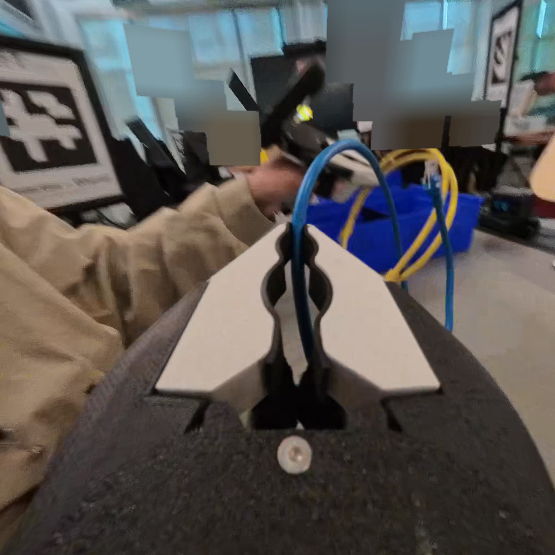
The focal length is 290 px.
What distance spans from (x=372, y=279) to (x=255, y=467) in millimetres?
64

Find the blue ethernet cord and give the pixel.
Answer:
[344,145]

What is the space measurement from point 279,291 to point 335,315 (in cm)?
3.2

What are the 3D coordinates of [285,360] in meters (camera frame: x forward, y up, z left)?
(0.350, -0.097, -0.012)

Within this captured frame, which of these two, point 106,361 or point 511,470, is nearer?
point 511,470

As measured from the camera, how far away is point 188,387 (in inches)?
2.69

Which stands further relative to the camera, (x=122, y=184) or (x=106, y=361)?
(x=122, y=184)

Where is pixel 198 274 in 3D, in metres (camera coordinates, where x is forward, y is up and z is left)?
(0.401, 0.007, 0.104)

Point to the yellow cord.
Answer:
(421, 210)

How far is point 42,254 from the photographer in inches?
14.18

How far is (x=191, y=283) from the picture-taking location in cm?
40.3

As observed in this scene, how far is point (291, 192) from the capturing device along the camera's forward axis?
378 mm

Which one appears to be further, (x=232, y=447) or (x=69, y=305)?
(x=69, y=305)

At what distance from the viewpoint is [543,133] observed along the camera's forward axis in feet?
6.985

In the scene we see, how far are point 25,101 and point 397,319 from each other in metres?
0.750

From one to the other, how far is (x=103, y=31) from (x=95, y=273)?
18.217ft

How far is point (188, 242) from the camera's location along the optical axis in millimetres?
383

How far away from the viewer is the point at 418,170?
110.9 cm

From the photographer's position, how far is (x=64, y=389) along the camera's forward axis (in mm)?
309
